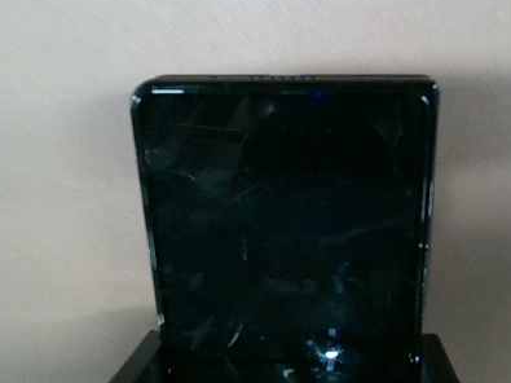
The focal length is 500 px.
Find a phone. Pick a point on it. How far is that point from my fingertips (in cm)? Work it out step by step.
Where the fingertips would meet: at (293, 351), depth: about 16.4 cm
Phone: at (287, 185), depth: about 12.0 cm
Forward = object depth - fingertip depth = 12.0 - 16.4 = -4.4 cm
Right of the fingertips: about 0.1 cm
Down from the fingertips: about -5.7 cm
Total distance = sqrt(forward^2 + right^2 + down^2) = sqrt((-4.4)^2 + 0.1^2 + (-5.7)^2) = 7.2 cm
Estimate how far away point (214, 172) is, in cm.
12.0
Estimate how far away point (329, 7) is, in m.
0.144
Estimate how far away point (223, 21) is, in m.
0.145
